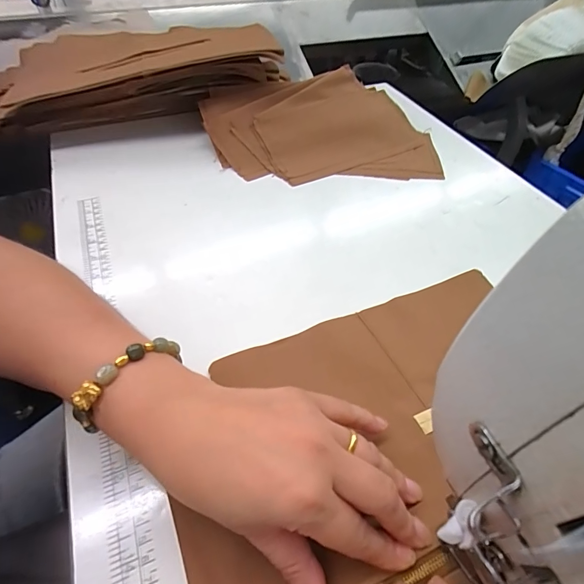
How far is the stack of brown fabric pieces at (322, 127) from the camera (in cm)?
50.3
